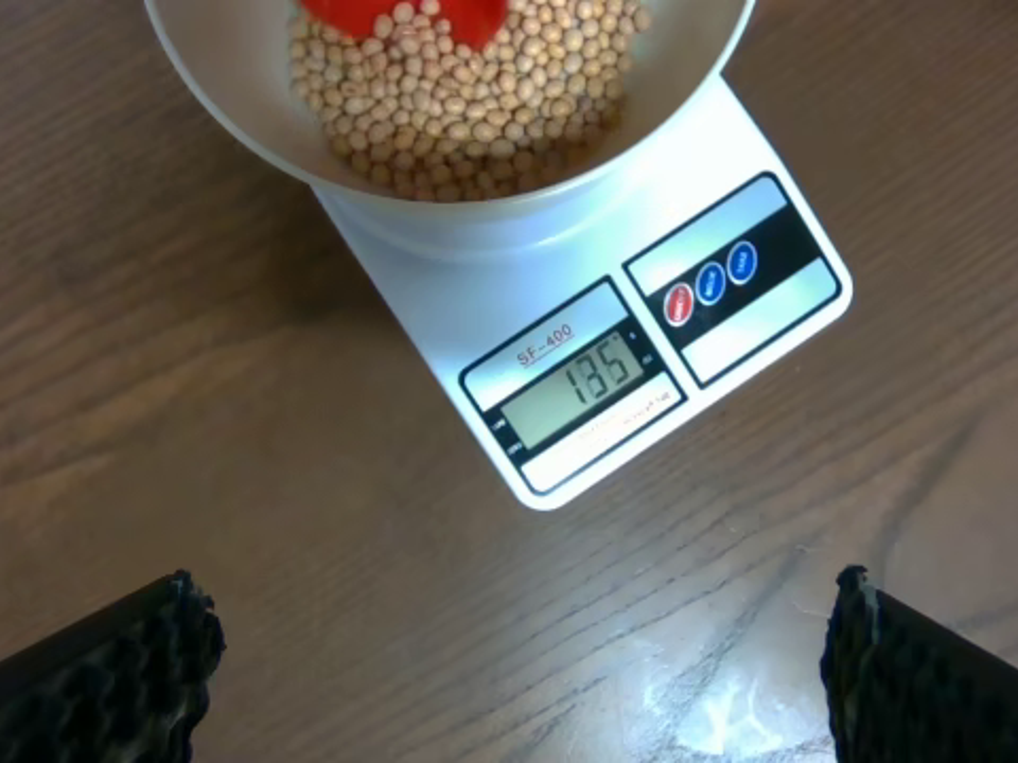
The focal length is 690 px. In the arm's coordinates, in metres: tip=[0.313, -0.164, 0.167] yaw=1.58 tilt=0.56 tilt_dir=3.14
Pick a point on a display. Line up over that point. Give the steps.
Display: at (580, 384)
Spot straight below the gripper: (519, 516)
Offset right in the picture: about 0.021 m
Offset up in the picture: about 0.050 m
Picture right, in the arm's axes = (cos(yaw), sin(yaw)) = (cos(1.58), sin(1.58)) = (-0.009, 1.000)
Picture up, in the arm's axes = (-sin(yaw), cos(yaw)) = (-1.000, -0.009)
Move = offset right * picture right + offset up * picture up = 0.021 * (-0.009, 1.000) + 0.050 * (-1.000, -0.009) = (-0.050, 0.021) m
Target = tip + move = (0.313, -0.164) + (-0.050, 0.021) = (0.263, -0.143) m
Length of the move = sqrt((-0.050)^2 + 0.021^2) = 0.054 m
Lined up before the move (within 0.02 m)? 0.054 >= 0.02, so no
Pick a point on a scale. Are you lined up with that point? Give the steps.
Scale: at (590, 331)
Spot straight below the gripper: (519, 516)
Offset right in the picture: about 0.025 m
Offset up in the picture: about 0.069 m
Picture right, in the arm's axes = (cos(yaw), sin(yaw)) = (cos(1.58), sin(1.58)) = (-0.009, 1.000)
Picture up, in the arm's axes = (-sin(yaw), cos(yaw)) = (-1.000, -0.009)
Move = offset right * picture right + offset up * picture up = 0.025 * (-0.009, 1.000) + 0.069 * (-1.000, -0.009) = (-0.069, 0.024) m
Target = tip + move = (0.313, -0.164) + (-0.069, 0.024) = (0.244, -0.140) m
Length of the move = sqrt((-0.069)^2 + 0.024^2) = 0.073 m
Lined up (within 0.02 m)? 0.073 >= 0.02, so no
